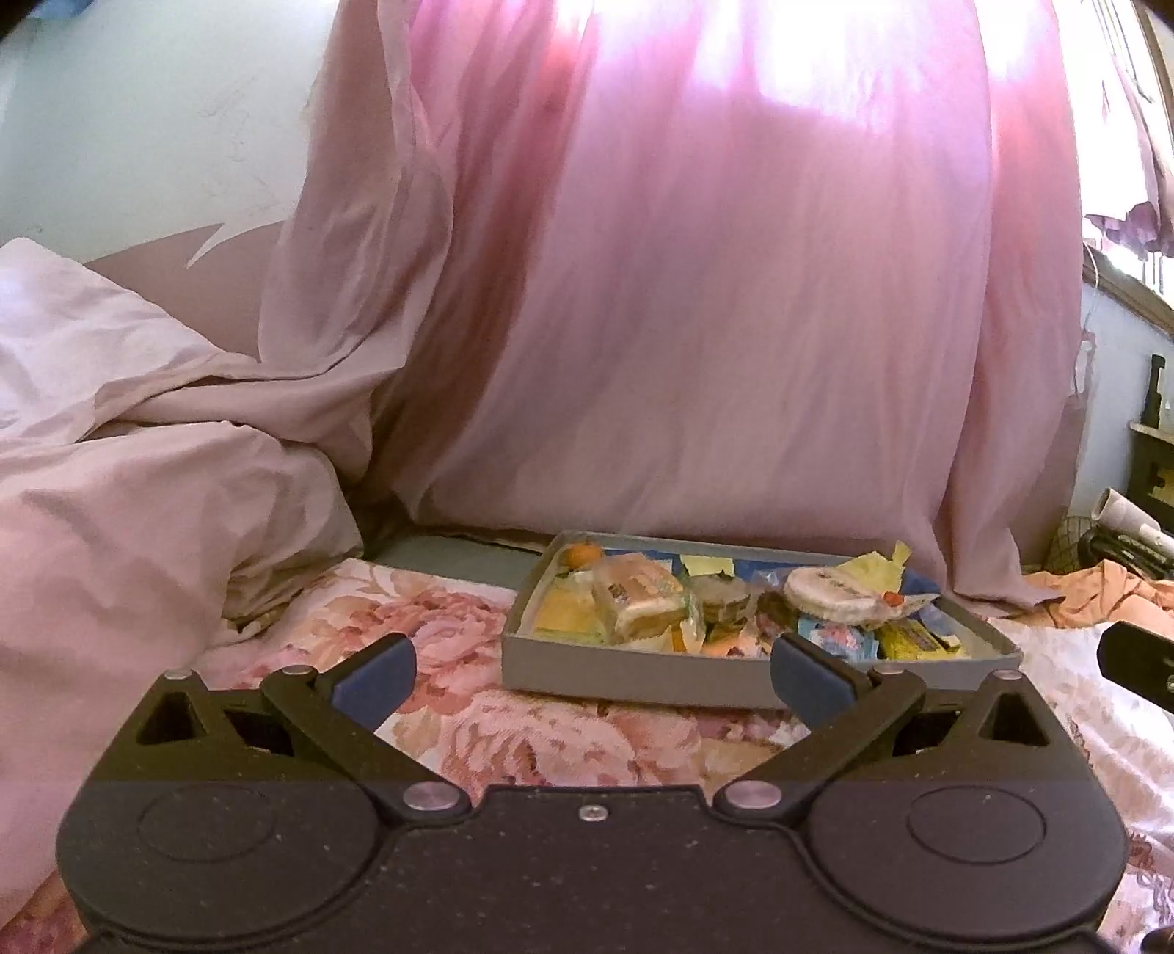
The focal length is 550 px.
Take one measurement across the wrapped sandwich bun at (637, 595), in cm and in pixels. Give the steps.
Actual size ≈ 5.8 cm
Endpoints: (595, 604), (683, 586)
Size in the image = √((683 - 595)² + (604 - 586)²) = 90 px
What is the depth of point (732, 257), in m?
0.537
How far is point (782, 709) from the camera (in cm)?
29.8
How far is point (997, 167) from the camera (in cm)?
48.0
